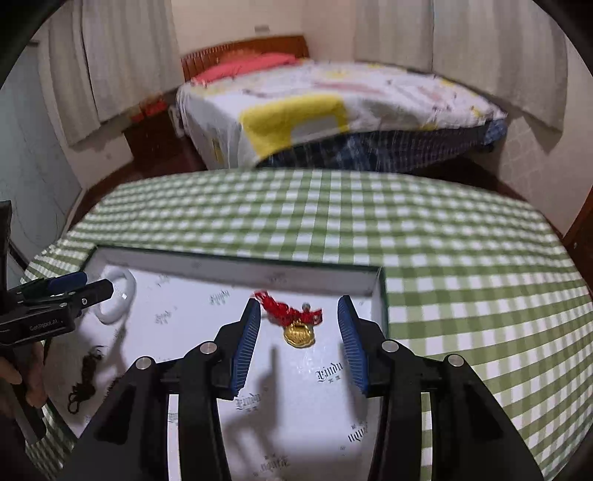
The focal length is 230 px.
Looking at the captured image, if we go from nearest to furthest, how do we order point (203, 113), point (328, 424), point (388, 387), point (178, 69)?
point (388, 387) → point (328, 424) → point (203, 113) → point (178, 69)

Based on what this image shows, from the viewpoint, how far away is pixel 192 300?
0.18 m

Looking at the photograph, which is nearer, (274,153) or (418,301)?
(418,301)

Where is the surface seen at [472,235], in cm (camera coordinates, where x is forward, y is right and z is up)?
(22.0, 21.3, 1.6)

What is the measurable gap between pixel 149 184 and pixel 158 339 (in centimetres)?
38.4

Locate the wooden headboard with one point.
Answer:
[249,44]

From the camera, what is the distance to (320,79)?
59.6 centimetres

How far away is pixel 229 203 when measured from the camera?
12.15 inches

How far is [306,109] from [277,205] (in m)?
0.23

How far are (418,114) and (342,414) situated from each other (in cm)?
69.2

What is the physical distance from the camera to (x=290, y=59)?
1513 mm

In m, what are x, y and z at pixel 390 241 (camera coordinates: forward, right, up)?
(0.225, 0.095, 0.006)

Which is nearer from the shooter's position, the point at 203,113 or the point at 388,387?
the point at 388,387

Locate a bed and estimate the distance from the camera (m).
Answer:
(333, 122), 0.405 m

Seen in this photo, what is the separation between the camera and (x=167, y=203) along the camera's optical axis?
33.4cm

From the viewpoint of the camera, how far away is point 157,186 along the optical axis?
388 millimetres

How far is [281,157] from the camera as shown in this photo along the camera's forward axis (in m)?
0.39

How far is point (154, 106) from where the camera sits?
139.7 centimetres

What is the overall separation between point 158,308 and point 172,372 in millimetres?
143
